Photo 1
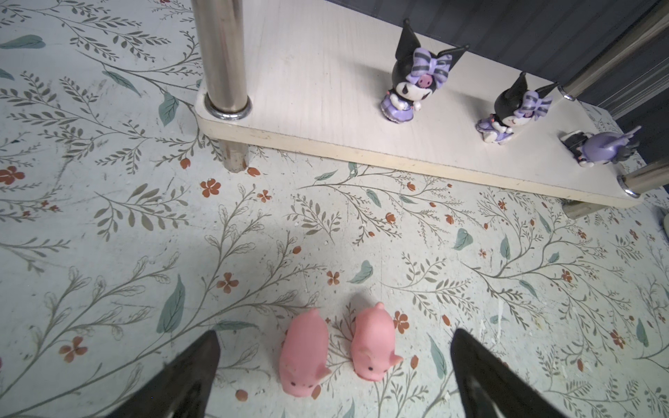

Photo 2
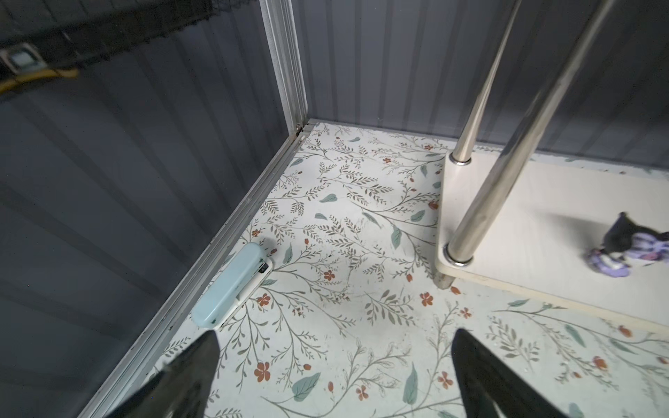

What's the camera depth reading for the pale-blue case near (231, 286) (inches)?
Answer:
10.9 in
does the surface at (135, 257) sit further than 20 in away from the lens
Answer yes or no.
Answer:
no
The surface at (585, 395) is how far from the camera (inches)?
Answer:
9.0 in
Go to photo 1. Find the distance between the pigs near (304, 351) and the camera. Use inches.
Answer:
6.0 in
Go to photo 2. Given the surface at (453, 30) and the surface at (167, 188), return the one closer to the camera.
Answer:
the surface at (167, 188)
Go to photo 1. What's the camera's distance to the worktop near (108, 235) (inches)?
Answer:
6.6 in
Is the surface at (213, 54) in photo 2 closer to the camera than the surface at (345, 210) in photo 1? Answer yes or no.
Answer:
no
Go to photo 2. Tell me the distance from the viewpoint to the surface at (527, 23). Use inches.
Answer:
14.2 in
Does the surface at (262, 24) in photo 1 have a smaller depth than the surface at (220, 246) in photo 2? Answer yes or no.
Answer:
yes
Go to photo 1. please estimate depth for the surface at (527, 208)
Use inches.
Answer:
12.6 in
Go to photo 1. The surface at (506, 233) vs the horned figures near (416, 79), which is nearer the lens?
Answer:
the horned figures near (416, 79)
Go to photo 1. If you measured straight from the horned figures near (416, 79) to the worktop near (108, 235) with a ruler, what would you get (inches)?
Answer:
9.6 in
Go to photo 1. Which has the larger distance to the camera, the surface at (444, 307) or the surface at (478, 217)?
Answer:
the surface at (478, 217)
